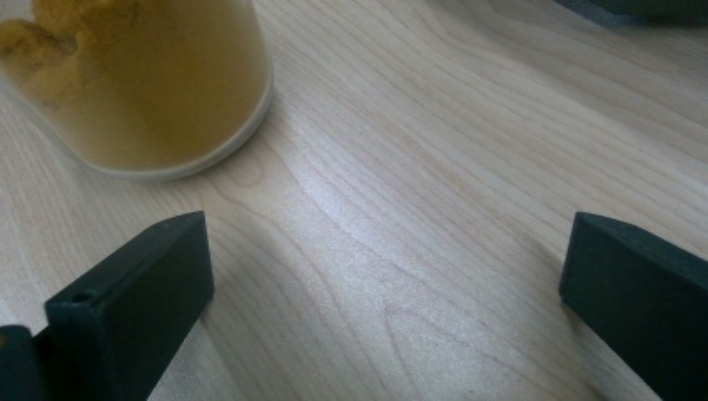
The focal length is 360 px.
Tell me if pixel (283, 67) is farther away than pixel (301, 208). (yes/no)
Yes

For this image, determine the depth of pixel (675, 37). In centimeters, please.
12.0 cm

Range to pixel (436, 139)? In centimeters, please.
10.1 cm

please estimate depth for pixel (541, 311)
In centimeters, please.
7.9 cm

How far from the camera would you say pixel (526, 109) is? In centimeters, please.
10.6 cm

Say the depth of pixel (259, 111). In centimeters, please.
9.6 cm

